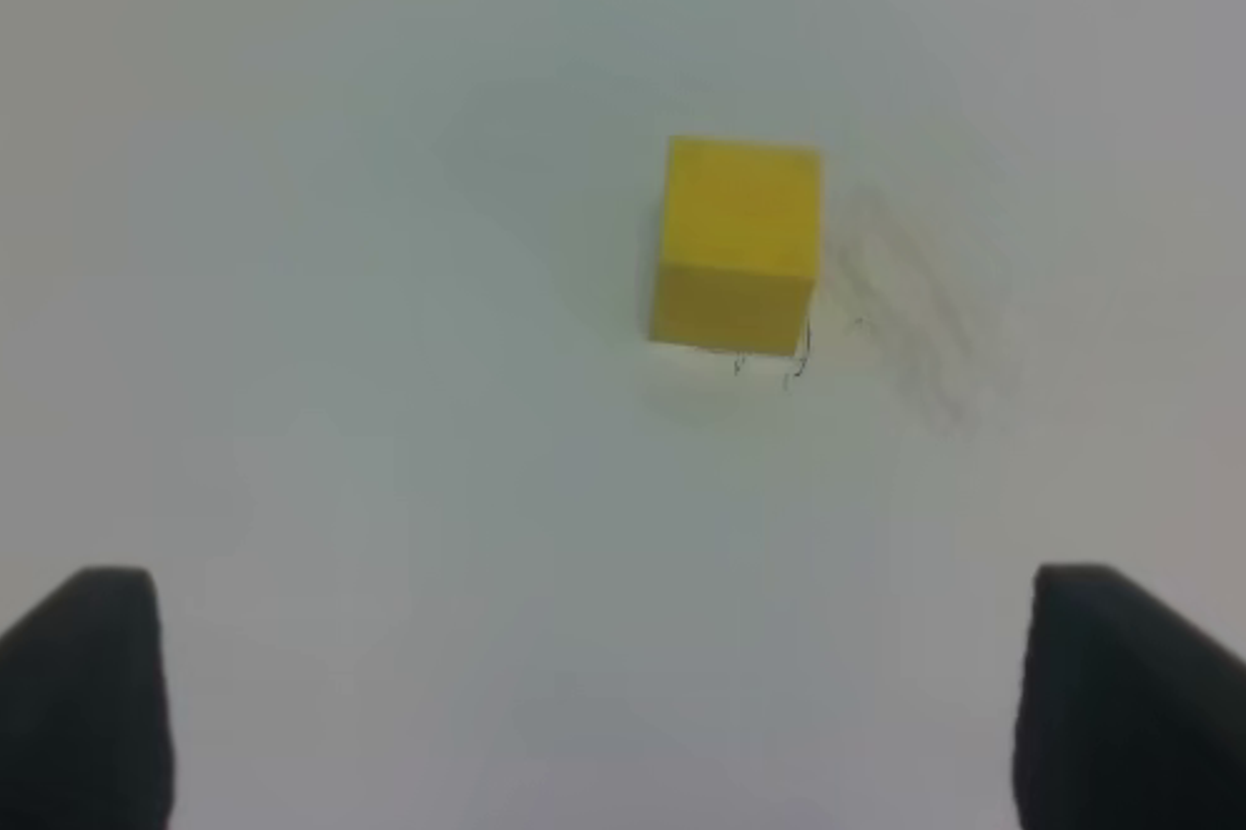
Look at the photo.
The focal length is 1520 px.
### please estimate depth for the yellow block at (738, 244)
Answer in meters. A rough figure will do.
about 0.37 m

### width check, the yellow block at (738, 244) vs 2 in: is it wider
nope

